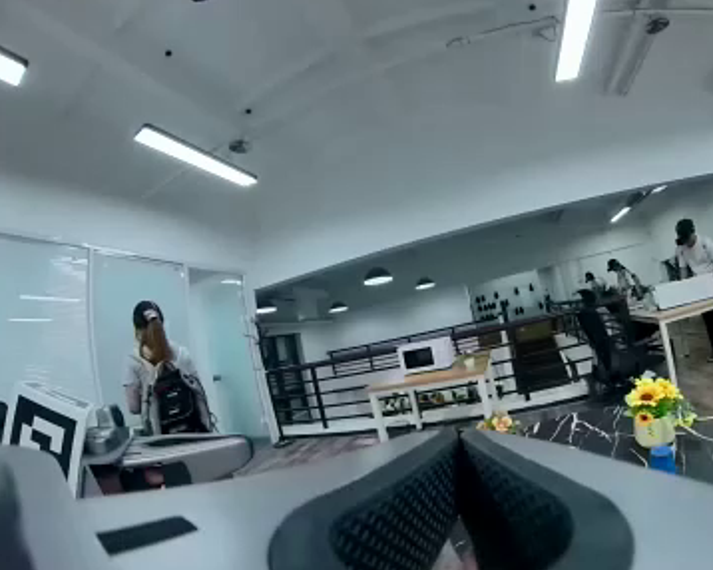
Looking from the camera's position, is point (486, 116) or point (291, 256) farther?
point (291, 256)

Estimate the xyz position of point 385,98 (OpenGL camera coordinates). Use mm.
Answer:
(223, 2159, -3204)

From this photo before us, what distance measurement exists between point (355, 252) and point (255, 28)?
2.586 metres

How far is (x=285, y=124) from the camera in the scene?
356.0cm

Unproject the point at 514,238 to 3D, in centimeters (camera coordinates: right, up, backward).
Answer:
(249.7, 77.2, -431.3)

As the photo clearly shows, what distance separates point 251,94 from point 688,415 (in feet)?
13.415

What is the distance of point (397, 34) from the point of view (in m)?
2.372

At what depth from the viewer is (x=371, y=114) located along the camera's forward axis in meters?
3.451

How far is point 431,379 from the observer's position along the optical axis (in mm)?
2270

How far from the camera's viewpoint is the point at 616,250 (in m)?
3.848

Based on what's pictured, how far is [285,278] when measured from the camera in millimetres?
4308

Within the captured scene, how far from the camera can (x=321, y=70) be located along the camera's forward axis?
281.5cm

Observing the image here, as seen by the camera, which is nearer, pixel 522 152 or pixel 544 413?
pixel 544 413

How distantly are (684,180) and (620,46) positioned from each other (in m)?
1.775

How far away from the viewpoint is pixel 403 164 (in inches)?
140.29

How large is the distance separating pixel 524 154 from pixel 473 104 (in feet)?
3.005

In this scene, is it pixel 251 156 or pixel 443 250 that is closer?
pixel 251 156

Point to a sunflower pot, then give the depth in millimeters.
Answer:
(654, 409), 456 millimeters
